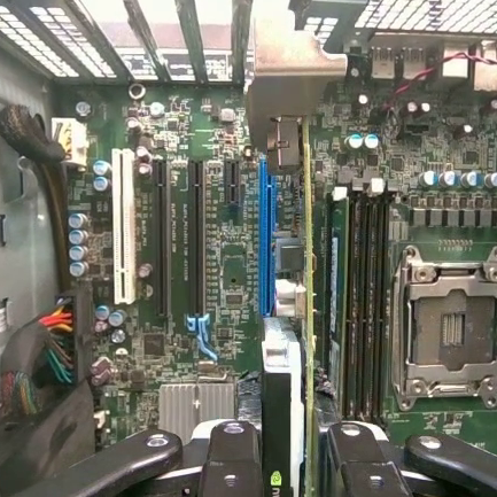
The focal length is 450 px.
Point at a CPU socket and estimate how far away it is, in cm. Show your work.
Pixel: (452, 310)
Opposite edges: (451, 396), (452, 262)
Span in pixels = sqrt((452 - 451)**2 + (396 - 262)**2) = 134 px
Real span ~ 8.2 cm
Depth = focal length * real span / span in pixels = 450 * 8.2 / 134 = 27.5 cm
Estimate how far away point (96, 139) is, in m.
0.26
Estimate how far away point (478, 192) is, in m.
0.27
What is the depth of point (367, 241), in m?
0.27
